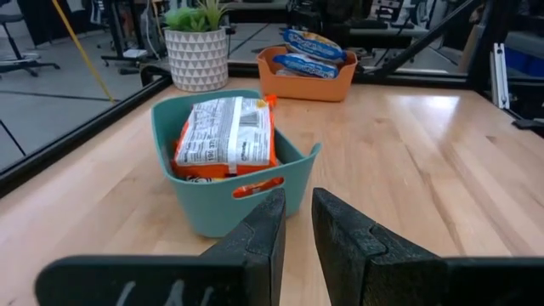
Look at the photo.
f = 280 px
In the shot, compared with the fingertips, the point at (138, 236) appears lower.
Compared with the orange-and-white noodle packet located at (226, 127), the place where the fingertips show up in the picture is lower.
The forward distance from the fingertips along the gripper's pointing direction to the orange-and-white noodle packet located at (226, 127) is 206mm.
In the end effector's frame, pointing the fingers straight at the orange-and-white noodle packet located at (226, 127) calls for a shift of 64mm to the left and 21mm down.
